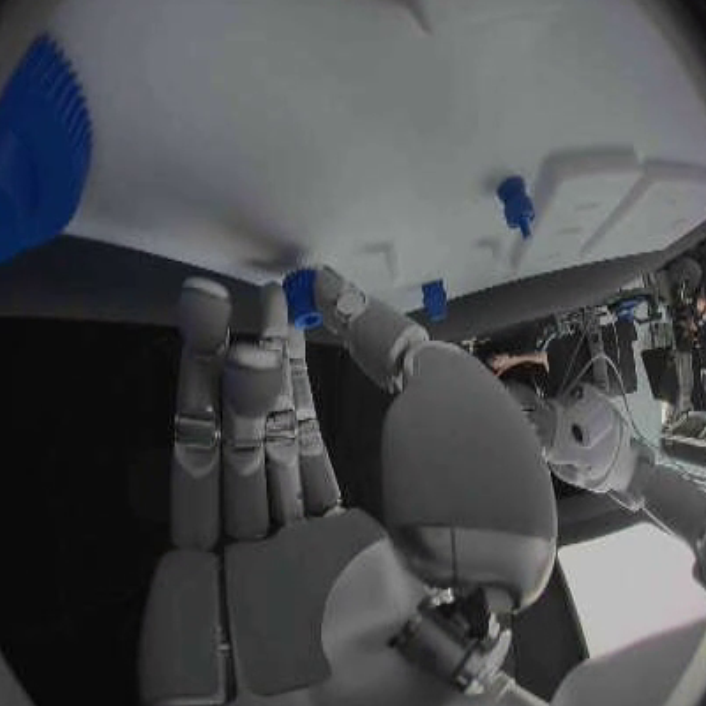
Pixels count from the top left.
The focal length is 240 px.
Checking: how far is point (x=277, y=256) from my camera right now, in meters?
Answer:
0.111
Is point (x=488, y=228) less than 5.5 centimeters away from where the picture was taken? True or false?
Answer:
False
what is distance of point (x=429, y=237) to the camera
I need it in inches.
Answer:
4.9
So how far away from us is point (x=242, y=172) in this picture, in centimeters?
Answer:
6.2
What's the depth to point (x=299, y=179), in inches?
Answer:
2.9
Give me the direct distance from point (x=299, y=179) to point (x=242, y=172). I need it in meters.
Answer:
0.019
